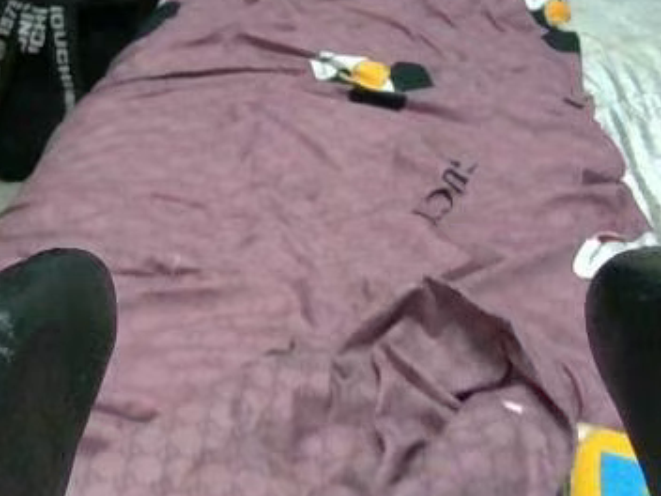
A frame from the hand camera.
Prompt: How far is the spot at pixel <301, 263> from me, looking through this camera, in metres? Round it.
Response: Somewhere near 0.54 metres.

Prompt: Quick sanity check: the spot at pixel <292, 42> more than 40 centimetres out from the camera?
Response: Yes

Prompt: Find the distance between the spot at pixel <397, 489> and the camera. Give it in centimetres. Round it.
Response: Looks like 34 centimetres.

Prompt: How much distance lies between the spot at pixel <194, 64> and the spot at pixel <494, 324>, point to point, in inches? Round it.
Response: Around 19 inches, point to point.

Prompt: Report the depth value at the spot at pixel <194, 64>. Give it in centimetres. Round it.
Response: Roughly 77 centimetres from the viewpoint.

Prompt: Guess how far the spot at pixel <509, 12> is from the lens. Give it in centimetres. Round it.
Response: About 89 centimetres from the camera.

